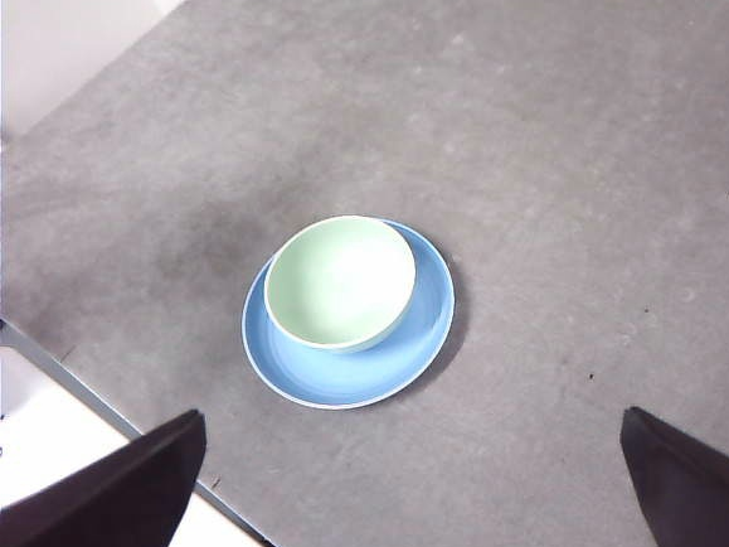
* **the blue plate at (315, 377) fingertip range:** 39.8 cm.
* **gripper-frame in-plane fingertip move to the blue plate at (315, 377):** Left 8.8 cm, down 18.4 cm.
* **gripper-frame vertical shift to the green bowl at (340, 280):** Down 11.5 cm.
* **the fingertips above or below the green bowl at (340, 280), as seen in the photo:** Below.
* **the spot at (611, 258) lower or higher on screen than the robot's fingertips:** Higher.
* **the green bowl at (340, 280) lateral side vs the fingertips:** Left.
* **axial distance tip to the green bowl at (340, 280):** 40.5 cm.
